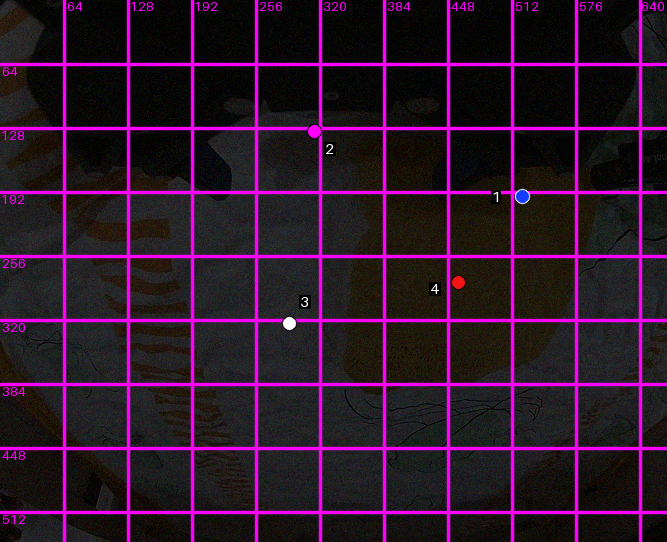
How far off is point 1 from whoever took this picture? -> ~17.6 cm
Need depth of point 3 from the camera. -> ~27.0 cm
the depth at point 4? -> ~21.3 cm
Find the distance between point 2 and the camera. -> ~17.9 cm
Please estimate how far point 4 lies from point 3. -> ~14.6 cm
